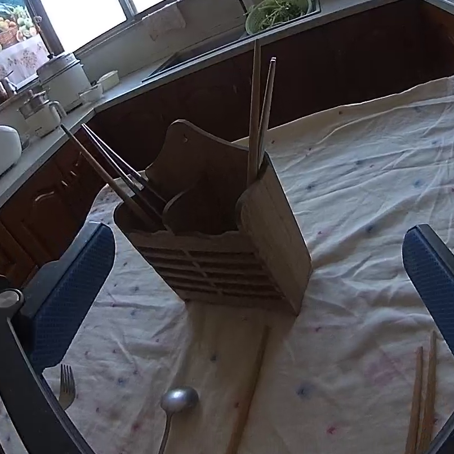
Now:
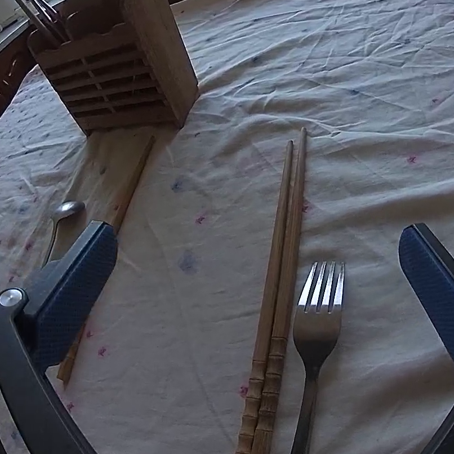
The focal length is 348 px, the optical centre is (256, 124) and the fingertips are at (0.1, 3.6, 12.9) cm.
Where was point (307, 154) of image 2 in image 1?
[437, 361]
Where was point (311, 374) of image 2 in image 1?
out of view
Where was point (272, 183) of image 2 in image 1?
[403, 395]
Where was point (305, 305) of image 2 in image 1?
out of view
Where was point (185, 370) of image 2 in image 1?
out of view
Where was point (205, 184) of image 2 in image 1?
[334, 392]
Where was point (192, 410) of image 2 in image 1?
out of view
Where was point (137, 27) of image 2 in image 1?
[256, 234]
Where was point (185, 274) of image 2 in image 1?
out of view
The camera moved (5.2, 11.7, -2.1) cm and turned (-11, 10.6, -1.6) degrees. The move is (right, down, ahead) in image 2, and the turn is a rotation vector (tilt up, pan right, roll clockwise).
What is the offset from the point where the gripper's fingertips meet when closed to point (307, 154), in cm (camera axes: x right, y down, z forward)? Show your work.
Match in image 1: (437, 361)
Lens distortion: too large to triangulate
Depth by eye ≈ 26.0 cm
Right of the camera = (x - centre x) × depth / focal length = (307 - 256) × 26.0 / 348 = 3.8 cm
Down from the camera = (y - centre y) × depth / focal length = (154 - 124) × 26.0 / 348 = 2.2 cm
From the fingertips = (right, down, depth) - fingertips = (3.8, 2.2, 26.0) - (0.1, 3.6, 12.9) = (3.7, -1.4, 13.1) cm
Between the fingers? no
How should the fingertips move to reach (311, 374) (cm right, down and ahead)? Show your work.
Match in image 1: out of view, so can't triangulate
Depth by eye ≈ 13.4 cm
Right of the camera ≈ 2.6 cm
Down from the camera ≈ 12.0 cm
From the fingertips = (right, down, depth) - fingertips = (2.6, 12.0, 13.4) - (0.1, 3.6, 12.9) = (2.5, 8.4, 0.5) cm
Between the fingers? no
